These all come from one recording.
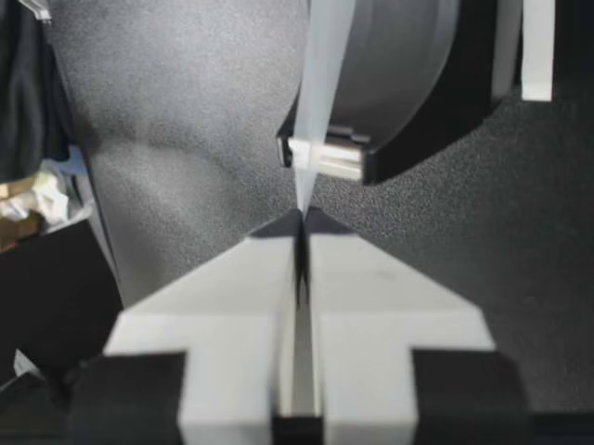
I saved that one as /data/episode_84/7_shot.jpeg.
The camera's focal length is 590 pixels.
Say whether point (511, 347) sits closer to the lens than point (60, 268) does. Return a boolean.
true
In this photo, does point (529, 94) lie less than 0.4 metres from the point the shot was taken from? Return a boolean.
true
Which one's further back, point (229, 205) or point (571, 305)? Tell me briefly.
Looks like point (229, 205).
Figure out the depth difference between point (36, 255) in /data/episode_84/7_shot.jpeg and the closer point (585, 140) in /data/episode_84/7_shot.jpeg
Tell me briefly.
About 2.182 metres.
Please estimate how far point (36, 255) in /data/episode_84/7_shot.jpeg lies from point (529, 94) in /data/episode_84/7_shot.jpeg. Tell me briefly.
It's about 2.441 metres.
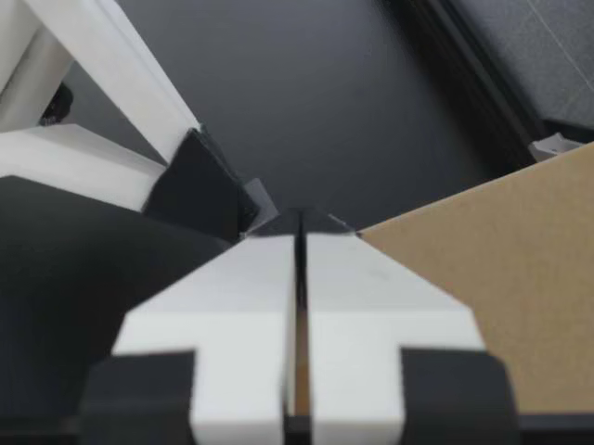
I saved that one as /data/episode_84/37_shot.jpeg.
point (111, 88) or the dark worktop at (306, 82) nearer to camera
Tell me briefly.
It looks like point (111, 88) is nearer.
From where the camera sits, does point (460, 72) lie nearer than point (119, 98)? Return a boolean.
false
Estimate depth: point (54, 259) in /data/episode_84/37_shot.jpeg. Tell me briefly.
Somewhere near 0.270 metres.
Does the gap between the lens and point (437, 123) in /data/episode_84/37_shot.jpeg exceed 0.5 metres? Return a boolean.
false
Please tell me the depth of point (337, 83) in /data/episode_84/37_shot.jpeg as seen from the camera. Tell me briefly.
It's 0.329 metres away.
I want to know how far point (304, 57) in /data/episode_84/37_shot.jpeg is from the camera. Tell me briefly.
Roughly 0.333 metres.
